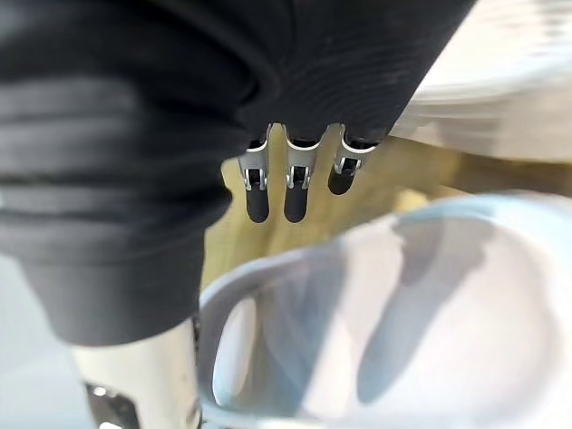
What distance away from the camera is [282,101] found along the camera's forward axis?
0.063m

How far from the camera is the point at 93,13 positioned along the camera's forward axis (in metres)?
0.031

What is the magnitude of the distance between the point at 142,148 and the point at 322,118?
0.051 metres

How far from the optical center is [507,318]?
0.336 ft

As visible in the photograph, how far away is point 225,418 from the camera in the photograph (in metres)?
0.126

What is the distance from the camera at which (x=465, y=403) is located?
95 millimetres

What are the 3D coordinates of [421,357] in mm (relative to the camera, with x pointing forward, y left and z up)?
(114, -57, -61)

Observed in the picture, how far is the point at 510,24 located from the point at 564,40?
17 millimetres

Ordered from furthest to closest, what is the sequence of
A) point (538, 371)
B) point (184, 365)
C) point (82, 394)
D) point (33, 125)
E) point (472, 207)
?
point (82, 394) → point (472, 207) → point (538, 371) → point (184, 365) → point (33, 125)

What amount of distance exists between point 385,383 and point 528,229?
9.1 cm

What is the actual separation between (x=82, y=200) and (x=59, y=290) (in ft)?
0.057

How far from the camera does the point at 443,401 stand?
99 mm

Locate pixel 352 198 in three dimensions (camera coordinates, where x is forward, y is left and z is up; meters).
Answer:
(0.170, -0.041, 0.010)

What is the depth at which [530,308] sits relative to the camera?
0.101m

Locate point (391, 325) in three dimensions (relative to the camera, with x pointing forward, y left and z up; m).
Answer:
(0.129, -0.050, -0.053)

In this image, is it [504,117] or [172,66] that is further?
[504,117]

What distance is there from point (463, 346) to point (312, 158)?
0.102 metres

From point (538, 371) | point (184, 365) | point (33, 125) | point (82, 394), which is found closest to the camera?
point (33, 125)

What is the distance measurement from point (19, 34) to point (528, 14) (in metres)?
0.139

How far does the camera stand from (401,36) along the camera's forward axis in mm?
50

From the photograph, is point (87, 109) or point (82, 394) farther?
point (82, 394)

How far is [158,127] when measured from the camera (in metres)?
0.040
